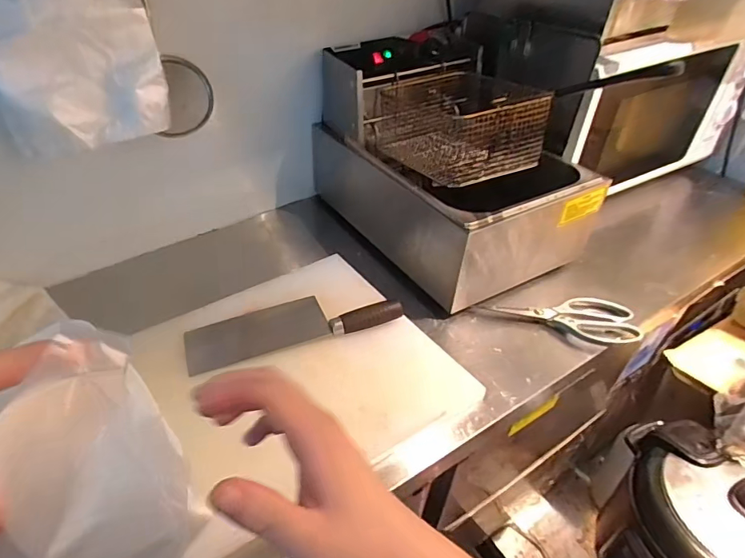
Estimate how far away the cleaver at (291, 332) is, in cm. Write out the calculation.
Opposite edges: (185, 359), (396, 301)
True span across the view: about 31.5 cm
Span in pixels = sqrt((396 - 185)^2 + (359 - 301)^2) = 219 px
Focal length: about 460 px
Depth = focal length * true span / span in pixels = 460 * 31.5 / 219 = 66.2 cm
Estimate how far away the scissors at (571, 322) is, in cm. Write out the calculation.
Opposite edges: (479, 305), (630, 343)
True span across the view: about 23.1 cm
Span in pixels = sqrt((630 - 479)^2 + (343 - 305)^2) = 156 px
Depth = focal length * true span / span in pixels = 460 * 23.1 / 156 = 68.1 cm
